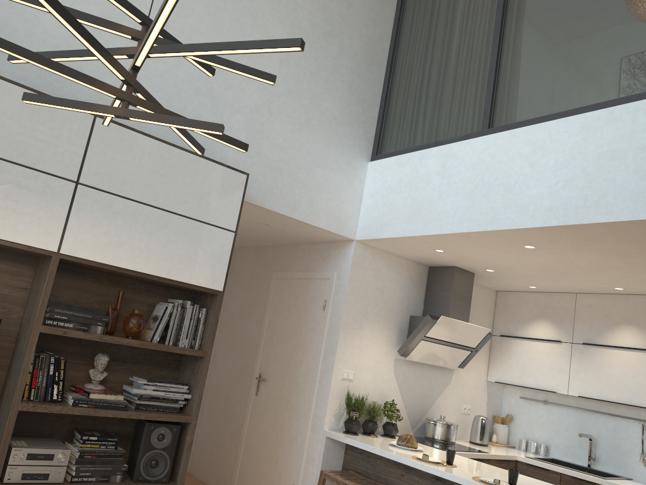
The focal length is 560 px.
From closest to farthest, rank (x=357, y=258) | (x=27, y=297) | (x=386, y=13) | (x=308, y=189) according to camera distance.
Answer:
(x=27, y=297) < (x=308, y=189) < (x=357, y=258) < (x=386, y=13)

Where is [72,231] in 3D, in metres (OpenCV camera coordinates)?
(-1.33, -0.06, 2.98)

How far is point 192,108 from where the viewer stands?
3.83m

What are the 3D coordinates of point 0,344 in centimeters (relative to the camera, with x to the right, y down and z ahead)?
(-175, 55, 304)

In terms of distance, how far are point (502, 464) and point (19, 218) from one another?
14.0ft

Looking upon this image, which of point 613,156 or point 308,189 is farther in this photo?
point 308,189

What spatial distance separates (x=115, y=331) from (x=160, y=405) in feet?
1.73

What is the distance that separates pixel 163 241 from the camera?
10.8ft

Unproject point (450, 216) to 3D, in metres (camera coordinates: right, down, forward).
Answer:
(0.91, -0.19, 3.98)

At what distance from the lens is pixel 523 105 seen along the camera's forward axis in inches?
150

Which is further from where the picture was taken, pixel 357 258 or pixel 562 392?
pixel 562 392

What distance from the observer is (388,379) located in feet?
16.0

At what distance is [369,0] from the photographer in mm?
4951

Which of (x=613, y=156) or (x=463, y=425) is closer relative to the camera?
(x=613, y=156)

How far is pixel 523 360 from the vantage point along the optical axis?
5.52 m

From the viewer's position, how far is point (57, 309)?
297cm

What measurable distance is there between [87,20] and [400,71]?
3647 mm

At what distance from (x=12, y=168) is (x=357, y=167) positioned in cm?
270

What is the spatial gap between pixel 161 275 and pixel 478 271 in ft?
9.85

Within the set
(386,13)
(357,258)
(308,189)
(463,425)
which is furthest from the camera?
(463,425)

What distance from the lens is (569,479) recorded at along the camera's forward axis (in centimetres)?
464

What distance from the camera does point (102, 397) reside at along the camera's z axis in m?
3.10

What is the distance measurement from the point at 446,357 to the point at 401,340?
1.65ft
